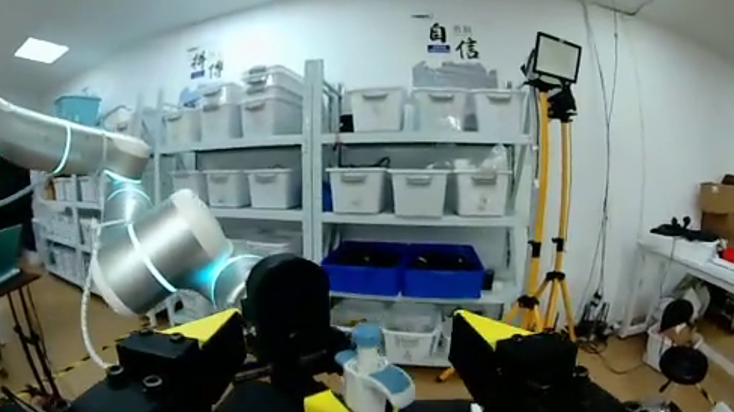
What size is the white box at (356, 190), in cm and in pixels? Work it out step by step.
Physical size ≈ 26.5 cm
Edges: (331, 190), (384, 190)
Size in pixels = 384 - 331 = 53 px
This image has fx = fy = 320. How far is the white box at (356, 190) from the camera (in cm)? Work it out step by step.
Distance from the camera = focal length * physical size / size in pixels = 320 * 26.5 / 53 = 160.0 cm
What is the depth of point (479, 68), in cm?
191.7
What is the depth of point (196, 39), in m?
2.392
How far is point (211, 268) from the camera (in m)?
0.347
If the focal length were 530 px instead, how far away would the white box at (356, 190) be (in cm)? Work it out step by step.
Distance from the camera = focal length * physical size / size in pixels = 530 * 26.5 / 53 = 265.0 cm
